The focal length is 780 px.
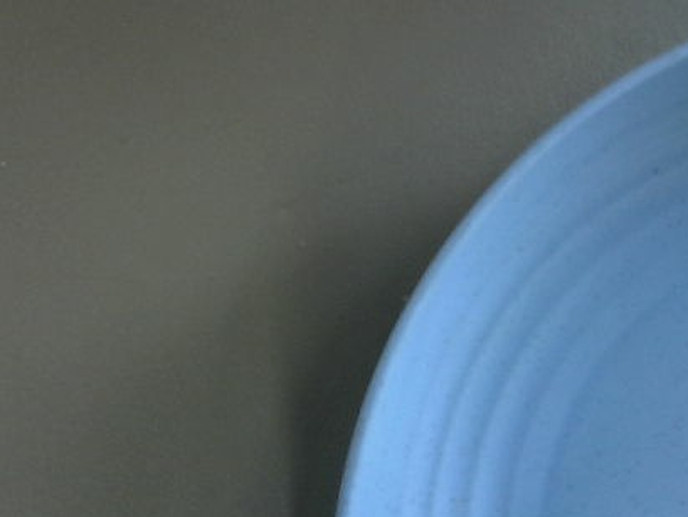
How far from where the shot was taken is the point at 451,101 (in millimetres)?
172

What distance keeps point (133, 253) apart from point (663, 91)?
11.1 cm

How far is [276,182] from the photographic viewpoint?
0.17m

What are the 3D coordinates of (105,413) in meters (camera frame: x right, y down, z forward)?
(-0.051, 0.033, 0.167)

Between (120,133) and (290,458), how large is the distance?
79 millimetres

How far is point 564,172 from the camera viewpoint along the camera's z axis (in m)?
0.15

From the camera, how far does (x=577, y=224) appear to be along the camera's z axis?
159 millimetres

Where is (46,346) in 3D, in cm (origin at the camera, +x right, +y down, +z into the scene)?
(-6.3, 1.9, 16.6)

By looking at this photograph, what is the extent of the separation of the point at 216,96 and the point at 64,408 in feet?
0.24

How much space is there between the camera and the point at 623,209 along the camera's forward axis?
0.16m

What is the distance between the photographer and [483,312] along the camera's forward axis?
0.15 m

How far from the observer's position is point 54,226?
6.55 inches

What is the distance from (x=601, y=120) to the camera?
0.15 meters

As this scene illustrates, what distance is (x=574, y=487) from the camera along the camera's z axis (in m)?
0.17

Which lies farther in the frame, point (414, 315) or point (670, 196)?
point (670, 196)

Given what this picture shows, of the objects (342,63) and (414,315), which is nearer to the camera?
(414,315)

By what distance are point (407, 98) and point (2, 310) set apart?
99 millimetres

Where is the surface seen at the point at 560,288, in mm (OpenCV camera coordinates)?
(45, 6, 164)

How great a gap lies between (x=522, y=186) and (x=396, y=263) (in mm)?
38

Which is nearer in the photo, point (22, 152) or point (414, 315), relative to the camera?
point (414, 315)

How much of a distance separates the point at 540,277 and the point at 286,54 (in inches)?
2.83
